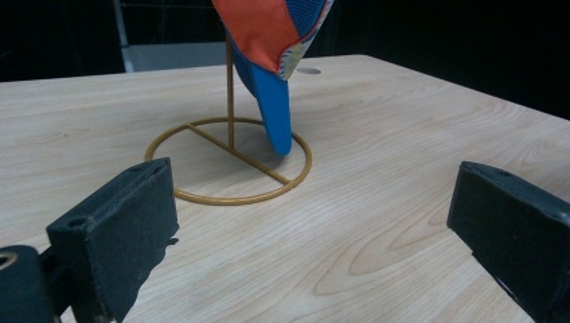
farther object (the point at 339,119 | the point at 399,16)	The point at 399,16.
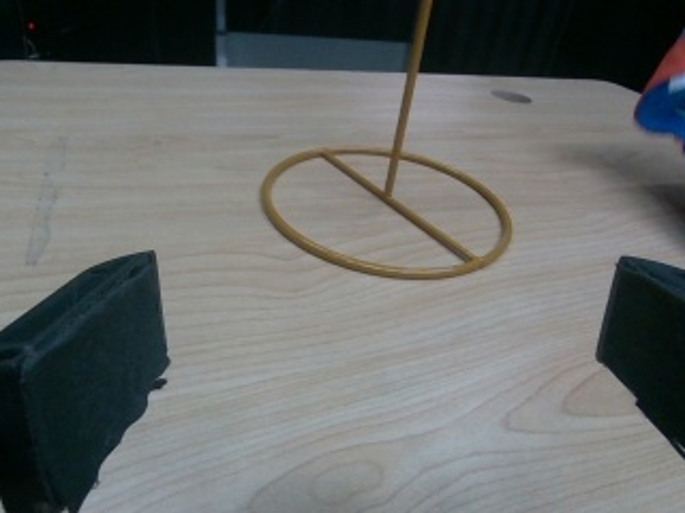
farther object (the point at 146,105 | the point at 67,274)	The point at 146,105.
